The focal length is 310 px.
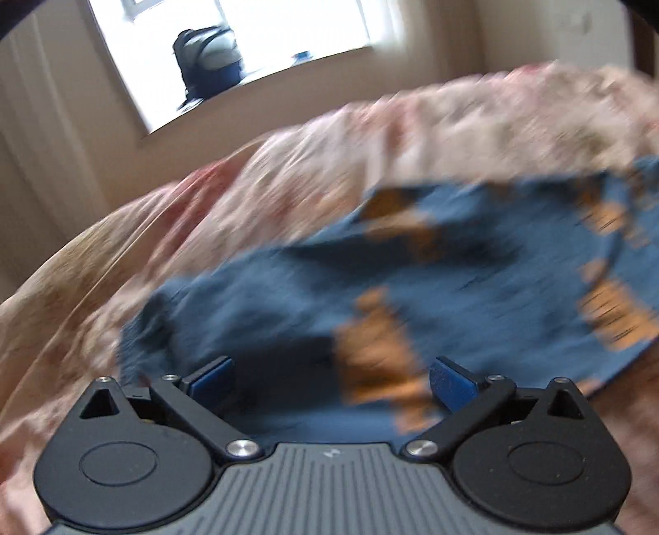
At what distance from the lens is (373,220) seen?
227 mm

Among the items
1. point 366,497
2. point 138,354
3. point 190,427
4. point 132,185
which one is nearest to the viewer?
point 366,497

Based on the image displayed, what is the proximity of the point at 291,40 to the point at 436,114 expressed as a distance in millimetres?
1724

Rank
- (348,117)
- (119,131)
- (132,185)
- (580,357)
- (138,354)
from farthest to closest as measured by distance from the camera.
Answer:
(132,185), (119,131), (348,117), (138,354), (580,357)

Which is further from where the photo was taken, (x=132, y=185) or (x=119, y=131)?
(x=132, y=185)

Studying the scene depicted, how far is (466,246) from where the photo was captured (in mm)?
196

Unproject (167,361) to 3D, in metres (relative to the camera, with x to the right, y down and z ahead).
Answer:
(-0.115, 0.054, 0.186)

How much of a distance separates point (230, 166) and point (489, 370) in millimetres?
351

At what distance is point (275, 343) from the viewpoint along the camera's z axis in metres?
0.180

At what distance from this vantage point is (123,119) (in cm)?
106.5

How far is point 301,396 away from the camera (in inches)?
6.38

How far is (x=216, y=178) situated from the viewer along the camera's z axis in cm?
33.0

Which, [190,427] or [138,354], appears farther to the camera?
[138,354]

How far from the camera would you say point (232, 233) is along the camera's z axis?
0.873 feet

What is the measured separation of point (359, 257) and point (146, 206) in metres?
0.321

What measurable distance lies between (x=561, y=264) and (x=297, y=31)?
78.49 inches

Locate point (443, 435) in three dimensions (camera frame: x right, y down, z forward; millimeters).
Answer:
(26, 36, 63)

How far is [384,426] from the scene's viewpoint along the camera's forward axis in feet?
0.463

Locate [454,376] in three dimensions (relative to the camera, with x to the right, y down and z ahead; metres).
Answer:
(0.050, 0.038, 0.114)

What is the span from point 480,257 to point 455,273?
2.3cm

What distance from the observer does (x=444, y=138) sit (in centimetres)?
29.1

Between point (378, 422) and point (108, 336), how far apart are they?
9.98 inches

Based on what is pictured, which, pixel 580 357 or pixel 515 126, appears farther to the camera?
pixel 515 126
